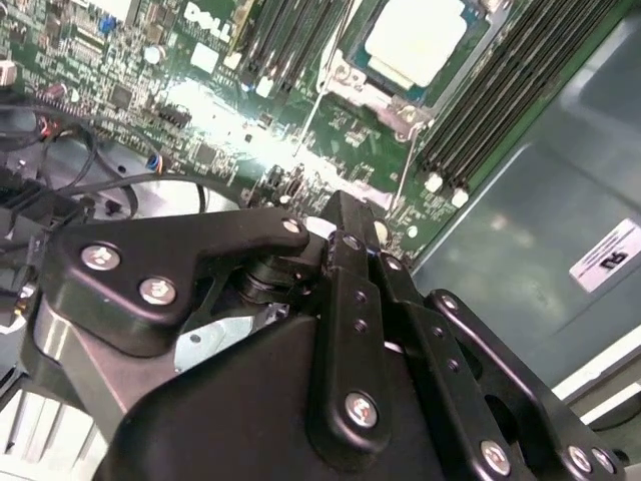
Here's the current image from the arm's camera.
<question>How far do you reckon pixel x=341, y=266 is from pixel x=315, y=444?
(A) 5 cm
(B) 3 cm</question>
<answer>A</answer>
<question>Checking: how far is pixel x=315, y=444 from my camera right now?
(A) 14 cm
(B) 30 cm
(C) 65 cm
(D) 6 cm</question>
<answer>D</answer>
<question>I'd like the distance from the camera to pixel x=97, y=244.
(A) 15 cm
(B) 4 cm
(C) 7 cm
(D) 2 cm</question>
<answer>C</answer>
